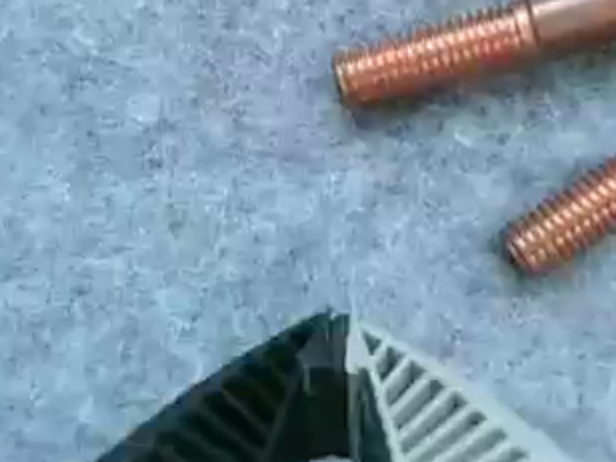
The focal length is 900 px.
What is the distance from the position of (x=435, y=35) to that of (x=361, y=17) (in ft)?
0.047

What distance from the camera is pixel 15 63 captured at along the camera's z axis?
0.461 feet

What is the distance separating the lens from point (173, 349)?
136 mm

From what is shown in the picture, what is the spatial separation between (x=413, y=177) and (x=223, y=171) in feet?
0.093

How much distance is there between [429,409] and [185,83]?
0.064 meters

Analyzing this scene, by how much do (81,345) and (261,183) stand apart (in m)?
0.036

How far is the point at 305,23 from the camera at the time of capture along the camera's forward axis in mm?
136

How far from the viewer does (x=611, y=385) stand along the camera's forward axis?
0.128 m

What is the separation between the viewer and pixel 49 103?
140 millimetres

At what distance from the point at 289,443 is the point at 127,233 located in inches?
1.82

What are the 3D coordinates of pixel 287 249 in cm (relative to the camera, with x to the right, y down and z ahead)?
(-0.3, 0.3, 13.5)

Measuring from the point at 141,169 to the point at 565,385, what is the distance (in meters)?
0.070

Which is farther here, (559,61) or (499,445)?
(559,61)

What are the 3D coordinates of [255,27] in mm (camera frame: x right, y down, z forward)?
(-8, -31, 137)

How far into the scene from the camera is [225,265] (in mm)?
136

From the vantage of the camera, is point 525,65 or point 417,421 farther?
point 525,65

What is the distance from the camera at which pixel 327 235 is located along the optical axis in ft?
0.439

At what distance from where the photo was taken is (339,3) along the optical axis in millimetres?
135

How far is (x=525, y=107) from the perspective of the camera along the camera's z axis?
0.428ft

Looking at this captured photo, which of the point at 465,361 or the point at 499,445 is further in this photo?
the point at 465,361

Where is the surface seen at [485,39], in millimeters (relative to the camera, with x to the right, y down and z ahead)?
(25, -27, 123)
